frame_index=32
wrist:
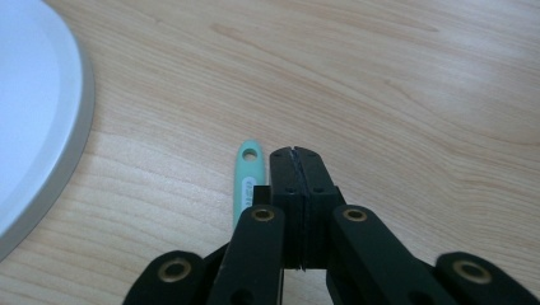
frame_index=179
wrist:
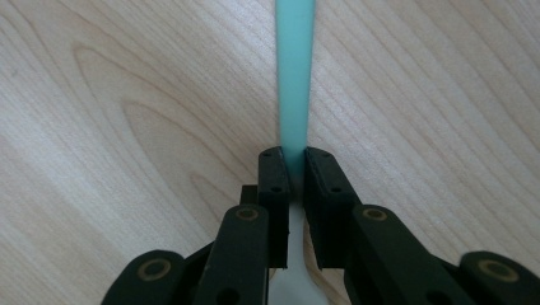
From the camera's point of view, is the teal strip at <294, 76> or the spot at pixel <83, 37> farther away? The spot at pixel <83, 37>.
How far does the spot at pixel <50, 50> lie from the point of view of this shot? 10.8cm.
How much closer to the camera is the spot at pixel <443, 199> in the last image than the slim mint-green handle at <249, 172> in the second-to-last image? 2.4cm.
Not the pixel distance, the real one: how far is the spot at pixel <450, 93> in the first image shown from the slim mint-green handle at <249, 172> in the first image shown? 13.4cm.
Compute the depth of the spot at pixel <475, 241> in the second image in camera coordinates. 11.6cm.
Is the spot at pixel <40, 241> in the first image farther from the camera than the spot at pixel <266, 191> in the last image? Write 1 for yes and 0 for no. 1
